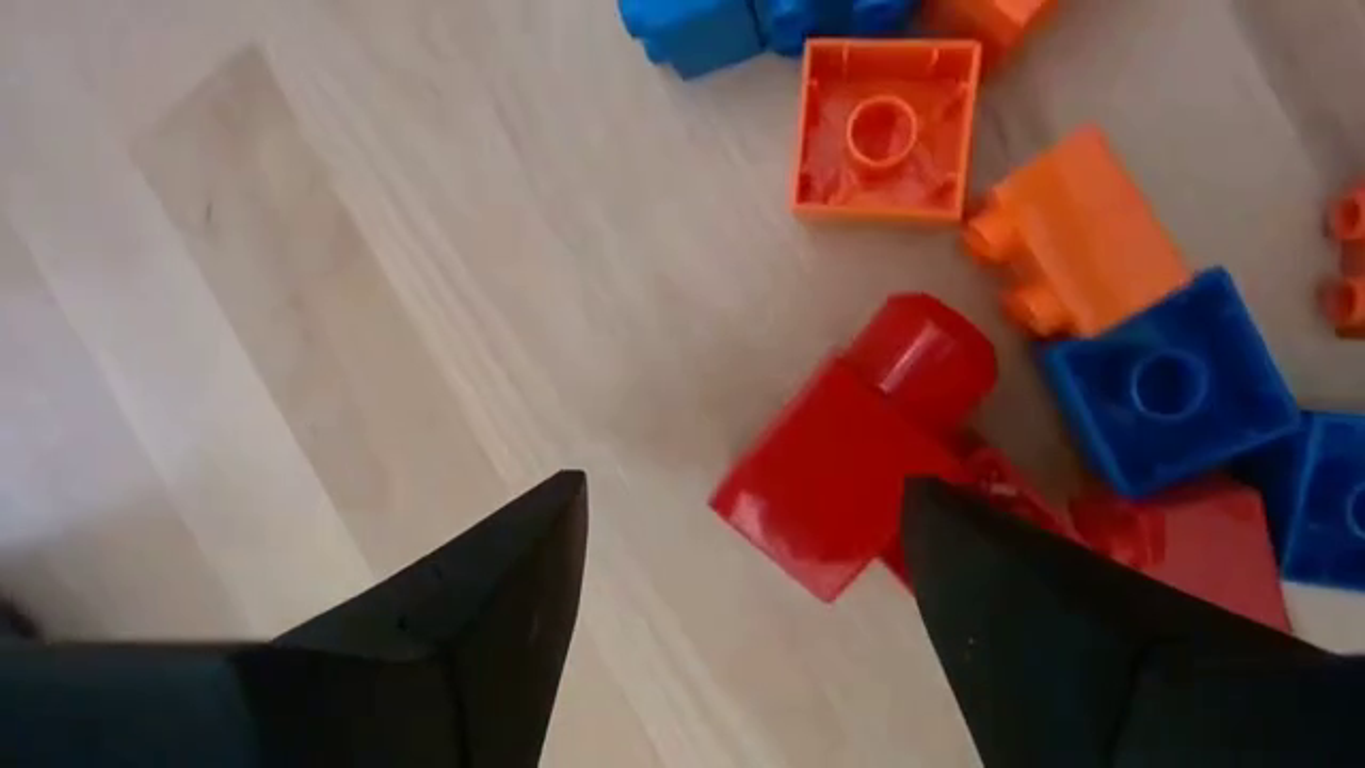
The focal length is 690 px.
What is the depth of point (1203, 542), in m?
0.12
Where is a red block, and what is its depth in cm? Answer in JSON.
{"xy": [1186, 536], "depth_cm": 12.5}
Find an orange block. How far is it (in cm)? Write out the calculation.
Location: (888, 88)
Endpoints: (883, 220), (888, 41)
Size in pixels = √((888 − 883)² + (220 − 41)²) = 179 px
Real size ≈ 3.3 cm
Distance from the camera = focal length × real size ÷ size in pixels = 690 × 3.3 ÷ 179 = 12.7 cm
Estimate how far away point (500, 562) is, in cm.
7.3
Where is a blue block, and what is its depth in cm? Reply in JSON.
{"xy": [1174, 393], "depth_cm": 12.6}
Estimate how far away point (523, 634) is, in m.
0.07
